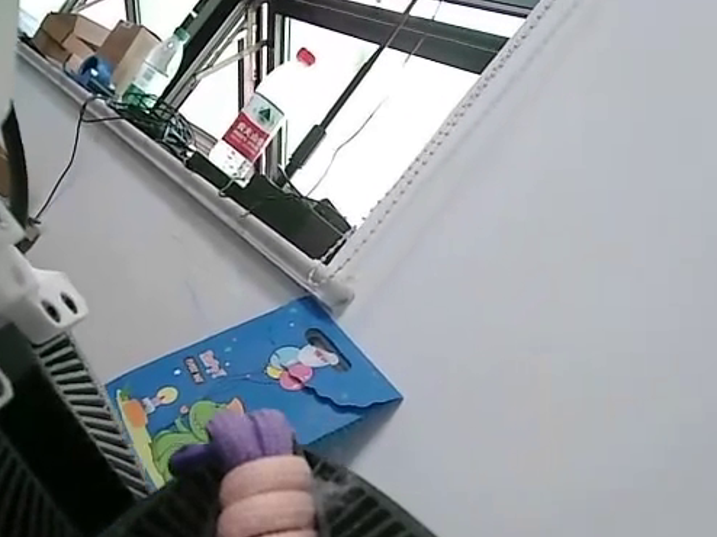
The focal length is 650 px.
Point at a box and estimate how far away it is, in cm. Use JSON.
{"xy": [125, 48], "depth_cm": 141.6}
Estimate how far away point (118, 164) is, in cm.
112.7
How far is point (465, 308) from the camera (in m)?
0.640
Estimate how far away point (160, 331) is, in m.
0.873
